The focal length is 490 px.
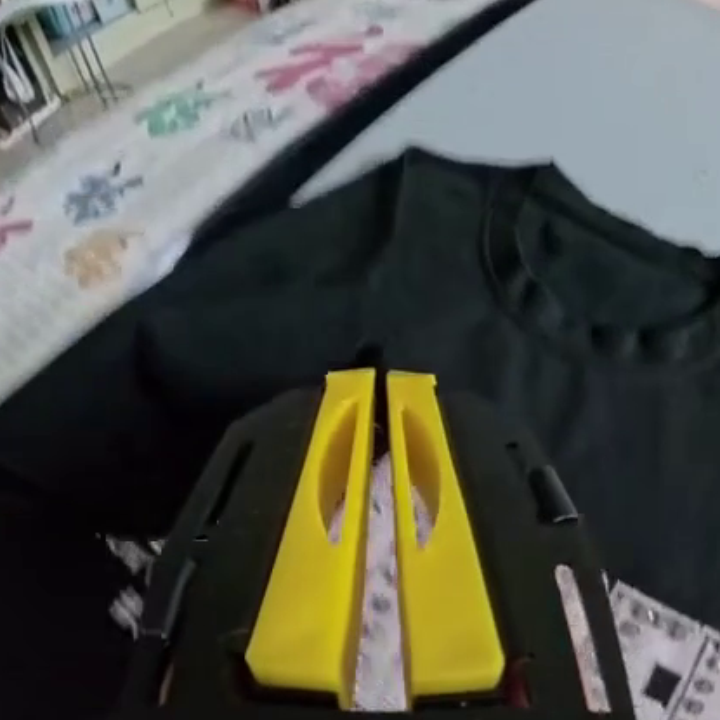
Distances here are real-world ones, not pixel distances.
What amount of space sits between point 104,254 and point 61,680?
438mm

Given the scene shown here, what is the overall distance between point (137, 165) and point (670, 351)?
0.68 meters

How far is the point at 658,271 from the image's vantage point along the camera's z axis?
15.67 inches

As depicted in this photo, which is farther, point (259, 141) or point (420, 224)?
point (259, 141)

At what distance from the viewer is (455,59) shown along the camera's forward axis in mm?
681

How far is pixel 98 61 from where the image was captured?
2508 millimetres

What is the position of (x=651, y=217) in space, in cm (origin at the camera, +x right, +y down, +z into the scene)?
(30.8, -15.6, 45.5)

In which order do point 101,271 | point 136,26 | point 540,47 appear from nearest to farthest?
point 101,271 < point 540,47 < point 136,26

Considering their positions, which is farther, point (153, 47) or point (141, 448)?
point (153, 47)

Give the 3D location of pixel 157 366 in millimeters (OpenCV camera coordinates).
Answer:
(-169, 4, 388)

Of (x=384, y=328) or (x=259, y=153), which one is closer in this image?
(x=384, y=328)

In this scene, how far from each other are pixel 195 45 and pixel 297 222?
2880 mm

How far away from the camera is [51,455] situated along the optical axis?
0.36 m

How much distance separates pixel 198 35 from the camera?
264.9 cm

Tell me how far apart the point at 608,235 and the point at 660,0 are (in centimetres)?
106.3

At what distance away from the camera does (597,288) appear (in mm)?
393

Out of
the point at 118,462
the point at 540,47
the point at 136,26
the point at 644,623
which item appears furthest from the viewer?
the point at 136,26

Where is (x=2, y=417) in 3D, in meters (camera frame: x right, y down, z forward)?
(-0.334, 0.048, 0.386)

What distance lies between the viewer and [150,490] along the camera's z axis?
0.34m

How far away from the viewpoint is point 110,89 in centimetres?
236.4

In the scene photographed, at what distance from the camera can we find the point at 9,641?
0.27m

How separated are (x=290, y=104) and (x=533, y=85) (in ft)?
1.16

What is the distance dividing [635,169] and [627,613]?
48.8 cm
